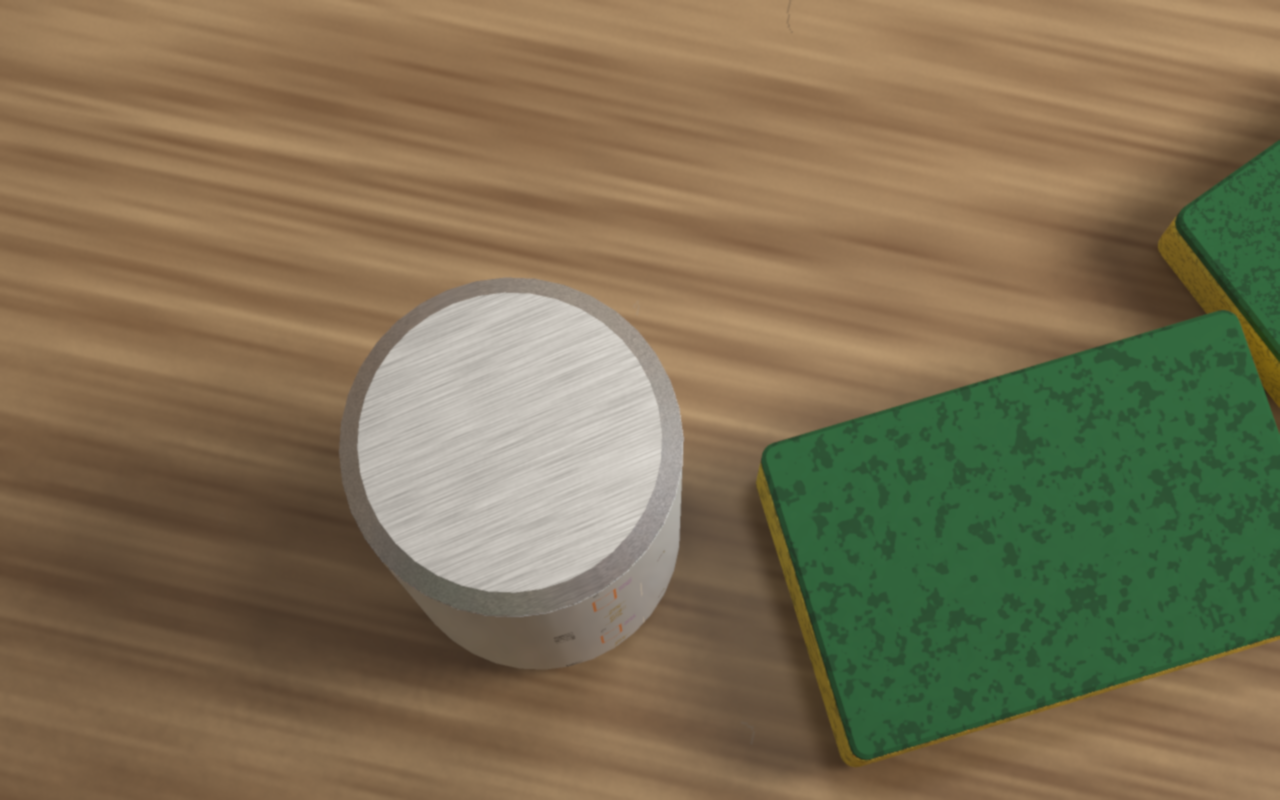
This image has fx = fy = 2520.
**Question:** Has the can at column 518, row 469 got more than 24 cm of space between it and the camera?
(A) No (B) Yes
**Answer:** (B)

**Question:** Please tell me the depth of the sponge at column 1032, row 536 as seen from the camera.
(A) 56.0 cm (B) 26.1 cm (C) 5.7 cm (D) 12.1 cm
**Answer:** (A)

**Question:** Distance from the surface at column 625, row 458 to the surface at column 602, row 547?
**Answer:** 1.8 cm

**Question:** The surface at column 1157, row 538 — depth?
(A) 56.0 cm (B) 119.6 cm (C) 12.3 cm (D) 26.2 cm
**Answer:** (A)

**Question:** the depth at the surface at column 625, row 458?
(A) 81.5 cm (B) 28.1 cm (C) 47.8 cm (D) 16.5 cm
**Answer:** (C)

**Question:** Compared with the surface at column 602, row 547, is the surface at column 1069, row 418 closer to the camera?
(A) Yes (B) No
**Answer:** (B)

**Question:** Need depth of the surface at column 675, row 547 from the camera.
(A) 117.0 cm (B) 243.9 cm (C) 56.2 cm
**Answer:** (C)

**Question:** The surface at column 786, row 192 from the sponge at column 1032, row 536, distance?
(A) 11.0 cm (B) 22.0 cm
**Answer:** (A)

